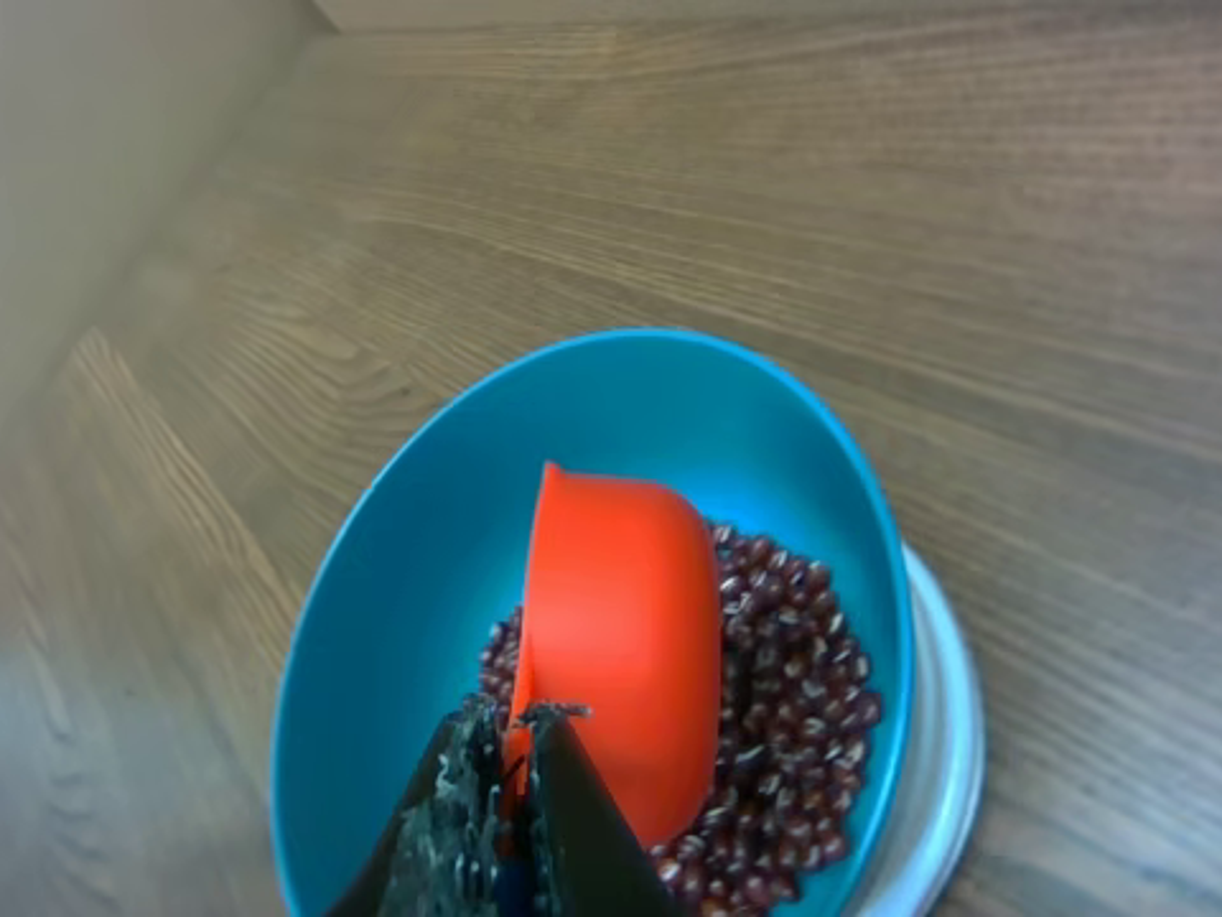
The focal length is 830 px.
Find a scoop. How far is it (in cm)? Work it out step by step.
Position in the image: (622, 612)
Opposite edges: (523, 647), (718, 668)
Span in the image = √((718 - 523)² + (668 - 647)²) = 196 px
Physical span ≈ 3.1 cm
Depth = focal length × physical span / span in the image = 830 × 3.1 / 196 = 13.1 cm
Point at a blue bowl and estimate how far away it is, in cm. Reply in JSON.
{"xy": [663, 406], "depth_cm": 22.4}
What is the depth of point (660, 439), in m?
0.236
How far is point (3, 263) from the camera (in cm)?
79.2
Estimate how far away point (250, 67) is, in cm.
82.8
